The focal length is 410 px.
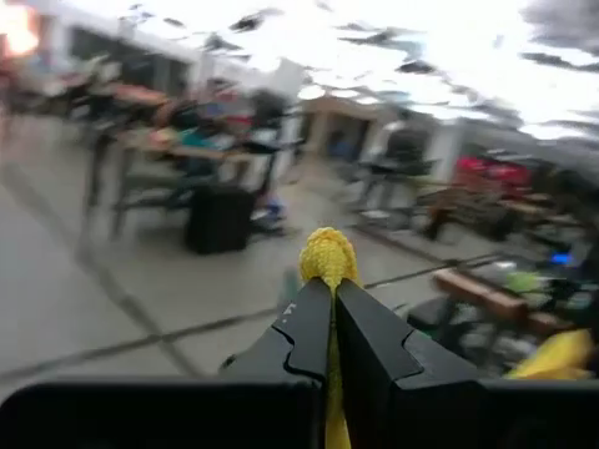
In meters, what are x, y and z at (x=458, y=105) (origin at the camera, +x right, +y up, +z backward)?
(1.914, 1.432, -4.851)

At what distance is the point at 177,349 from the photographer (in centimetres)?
220.2

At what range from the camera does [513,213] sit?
4.670 meters

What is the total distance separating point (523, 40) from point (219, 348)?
458.3 cm

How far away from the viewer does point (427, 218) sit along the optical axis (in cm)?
516.6

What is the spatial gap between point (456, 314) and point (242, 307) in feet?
5.040

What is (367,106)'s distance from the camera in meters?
5.134

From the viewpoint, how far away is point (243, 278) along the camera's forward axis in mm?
3319

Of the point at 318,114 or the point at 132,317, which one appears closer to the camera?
the point at 132,317

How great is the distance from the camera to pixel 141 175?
3.349 meters

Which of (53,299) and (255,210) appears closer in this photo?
(53,299)

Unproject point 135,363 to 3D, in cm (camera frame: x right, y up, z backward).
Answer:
(-82.8, -70.3, -202.4)

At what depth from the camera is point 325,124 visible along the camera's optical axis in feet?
17.111

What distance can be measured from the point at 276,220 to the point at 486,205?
2.537 m

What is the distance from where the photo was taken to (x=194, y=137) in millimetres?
3266

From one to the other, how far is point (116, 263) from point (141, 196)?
103.1 centimetres

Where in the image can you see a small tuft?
(327, 253)

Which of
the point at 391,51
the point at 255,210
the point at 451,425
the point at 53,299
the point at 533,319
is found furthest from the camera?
the point at 391,51
